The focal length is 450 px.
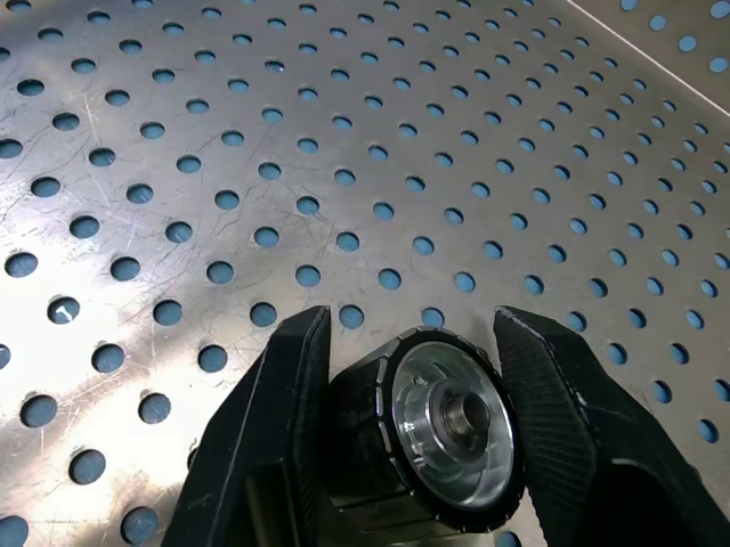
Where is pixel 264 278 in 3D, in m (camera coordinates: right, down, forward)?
(-0.025, 0.002, 0.116)

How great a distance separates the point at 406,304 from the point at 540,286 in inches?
1.75

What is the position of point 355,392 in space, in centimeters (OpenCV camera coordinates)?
(-0.1, 2.2, 8.2)

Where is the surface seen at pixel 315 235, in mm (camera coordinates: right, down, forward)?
(-12, -10, 126)

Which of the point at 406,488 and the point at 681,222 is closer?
the point at 406,488

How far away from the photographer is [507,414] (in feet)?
0.281

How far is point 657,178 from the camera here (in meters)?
0.174

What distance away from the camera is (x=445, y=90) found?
0.549 feet

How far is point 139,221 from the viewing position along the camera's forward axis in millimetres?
116

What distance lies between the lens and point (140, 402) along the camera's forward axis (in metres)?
0.097

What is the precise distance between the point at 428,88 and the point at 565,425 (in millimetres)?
134

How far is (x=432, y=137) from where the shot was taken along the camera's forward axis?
6.10 inches

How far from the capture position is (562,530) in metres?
0.068

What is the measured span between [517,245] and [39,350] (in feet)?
0.425

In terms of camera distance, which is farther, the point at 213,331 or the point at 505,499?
the point at 213,331

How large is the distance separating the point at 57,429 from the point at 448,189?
12.1 centimetres

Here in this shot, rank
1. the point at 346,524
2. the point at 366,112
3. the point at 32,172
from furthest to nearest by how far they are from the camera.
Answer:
the point at 366,112 > the point at 32,172 > the point at 346,524

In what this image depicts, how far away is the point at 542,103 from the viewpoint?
0.584 ft

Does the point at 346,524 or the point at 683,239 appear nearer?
the point at 346,524

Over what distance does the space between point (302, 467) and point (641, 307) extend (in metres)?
0.128

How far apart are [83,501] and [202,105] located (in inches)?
4.29

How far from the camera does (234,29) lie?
0.155m

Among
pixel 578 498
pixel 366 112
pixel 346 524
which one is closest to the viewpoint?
pixel 578 498
